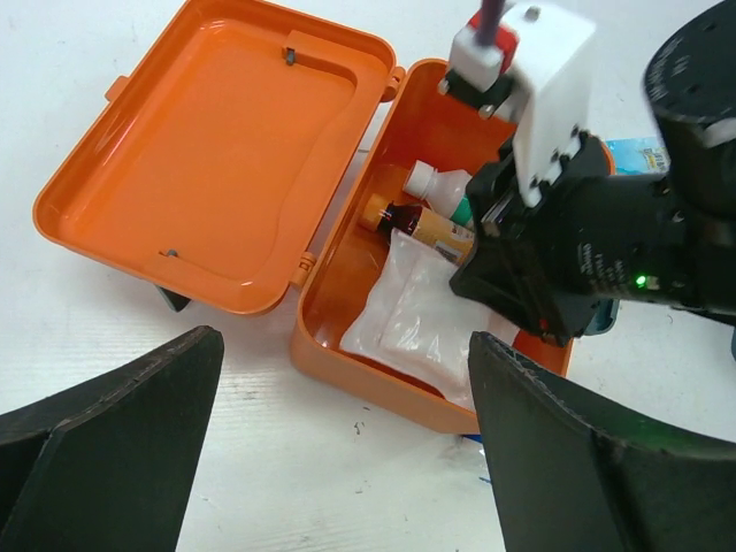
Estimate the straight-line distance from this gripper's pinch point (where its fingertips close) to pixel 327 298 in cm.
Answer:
24.6

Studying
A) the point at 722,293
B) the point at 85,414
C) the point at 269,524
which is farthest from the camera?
the point at 269,524

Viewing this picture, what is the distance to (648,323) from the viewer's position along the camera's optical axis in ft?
1.513

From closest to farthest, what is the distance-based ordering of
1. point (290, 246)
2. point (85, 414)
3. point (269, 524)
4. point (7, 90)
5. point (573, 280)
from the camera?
point (85, 414)
point (573, 280)
point (290, 246)
point (269, 524)
point (7, 90)

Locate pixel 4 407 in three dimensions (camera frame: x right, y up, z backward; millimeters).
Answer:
(-243, -88, -323)

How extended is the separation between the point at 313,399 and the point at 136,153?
8.28 inches

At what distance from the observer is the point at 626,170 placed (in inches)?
19.18

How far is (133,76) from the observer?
0.317 metres

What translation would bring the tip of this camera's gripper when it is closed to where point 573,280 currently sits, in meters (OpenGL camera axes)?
(0.101, 0.017, -0.078)

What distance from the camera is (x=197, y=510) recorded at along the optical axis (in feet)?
1.084

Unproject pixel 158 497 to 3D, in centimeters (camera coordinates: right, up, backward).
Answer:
(-4.5, -4.8, -10.5)

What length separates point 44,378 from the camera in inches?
13.14

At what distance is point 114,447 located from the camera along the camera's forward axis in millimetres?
87

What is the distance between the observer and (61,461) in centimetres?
7.1

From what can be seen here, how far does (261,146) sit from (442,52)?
0.270 metres

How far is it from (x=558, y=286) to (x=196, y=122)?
25.2cm

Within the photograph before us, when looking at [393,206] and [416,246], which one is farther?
[393,206]

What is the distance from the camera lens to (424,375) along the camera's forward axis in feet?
1.185

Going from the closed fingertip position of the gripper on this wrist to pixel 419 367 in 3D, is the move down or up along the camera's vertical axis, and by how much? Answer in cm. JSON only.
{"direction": "down", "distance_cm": 4.7}

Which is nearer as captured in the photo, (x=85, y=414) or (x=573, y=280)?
(x=85, y=414)

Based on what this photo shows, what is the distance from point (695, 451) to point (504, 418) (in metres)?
0.054

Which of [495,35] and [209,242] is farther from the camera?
[209,242]

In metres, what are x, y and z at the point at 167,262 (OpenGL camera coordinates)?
(-0.117, 0.008, -0.287)

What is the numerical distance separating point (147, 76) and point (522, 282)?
274 millimetres

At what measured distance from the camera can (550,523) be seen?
85 mm

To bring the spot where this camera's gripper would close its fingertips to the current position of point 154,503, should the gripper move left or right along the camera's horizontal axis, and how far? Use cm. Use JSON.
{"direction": "left", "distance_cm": 3.8}

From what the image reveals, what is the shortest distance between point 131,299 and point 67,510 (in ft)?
1.045
